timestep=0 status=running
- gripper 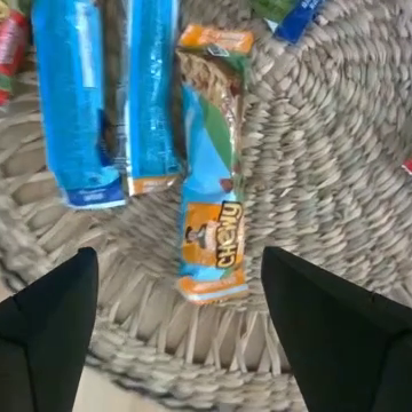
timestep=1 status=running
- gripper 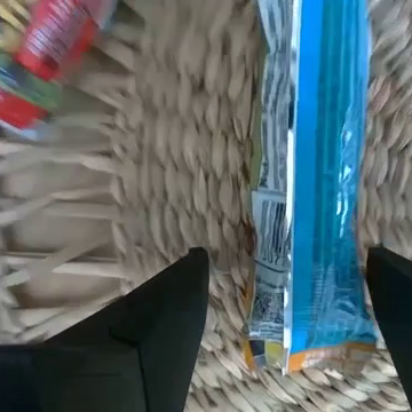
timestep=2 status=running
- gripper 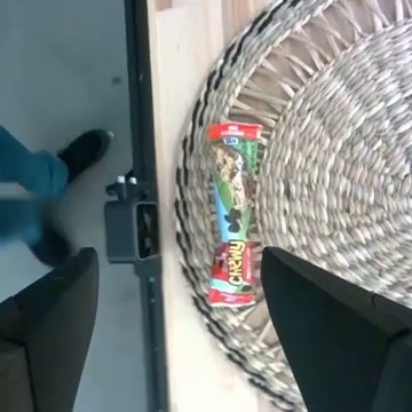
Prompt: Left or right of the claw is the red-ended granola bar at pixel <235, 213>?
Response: Easy: right.

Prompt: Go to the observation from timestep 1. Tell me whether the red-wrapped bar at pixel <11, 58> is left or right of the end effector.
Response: From what I can see, left.

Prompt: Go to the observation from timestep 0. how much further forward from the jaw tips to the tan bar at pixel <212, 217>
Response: Approximately 2.6 inches.

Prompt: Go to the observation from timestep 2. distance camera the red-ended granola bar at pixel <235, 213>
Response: Around 10.4 inches.

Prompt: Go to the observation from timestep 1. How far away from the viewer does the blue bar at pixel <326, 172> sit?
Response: The depth is 3.5 inches.

